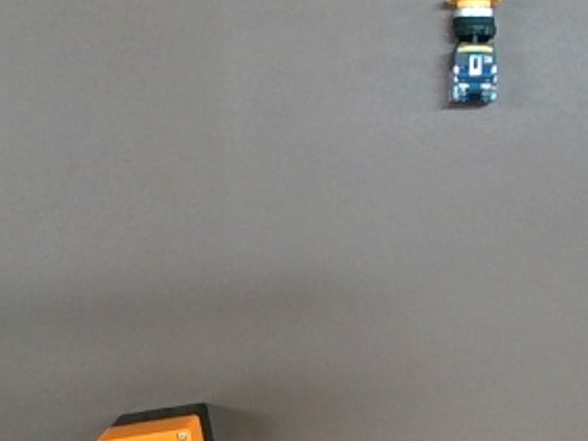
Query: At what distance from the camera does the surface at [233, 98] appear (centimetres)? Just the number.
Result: 60.8
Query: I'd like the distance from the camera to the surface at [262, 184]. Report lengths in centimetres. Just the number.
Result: 61.2
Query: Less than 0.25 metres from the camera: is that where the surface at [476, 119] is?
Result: no
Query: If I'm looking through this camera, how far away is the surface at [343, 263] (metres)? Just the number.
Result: 0.610
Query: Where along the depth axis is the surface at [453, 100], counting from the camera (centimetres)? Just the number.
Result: 59.0
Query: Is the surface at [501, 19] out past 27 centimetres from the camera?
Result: yes
